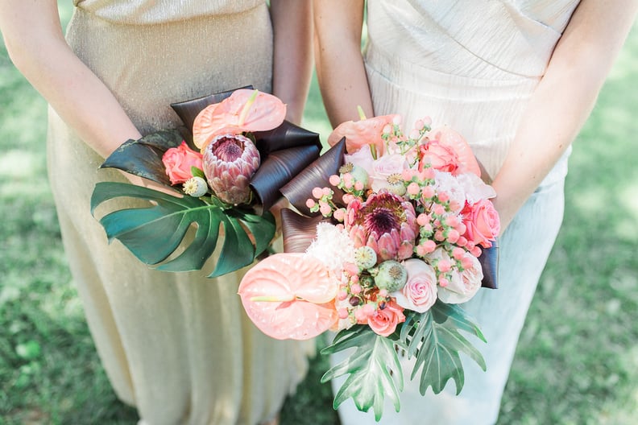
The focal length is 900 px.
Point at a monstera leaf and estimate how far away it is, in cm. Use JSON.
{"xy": [175, 225], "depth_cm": 119.6}
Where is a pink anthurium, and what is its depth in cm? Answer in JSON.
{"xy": [290, 296], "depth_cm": 112.4}
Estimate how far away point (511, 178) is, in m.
1.292
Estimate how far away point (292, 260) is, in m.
1.131
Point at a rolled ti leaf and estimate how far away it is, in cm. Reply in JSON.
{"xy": [315, 179], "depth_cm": 121.0}
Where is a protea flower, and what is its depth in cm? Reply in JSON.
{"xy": [383, 225], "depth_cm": 109.9}
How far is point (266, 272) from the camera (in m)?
1.140
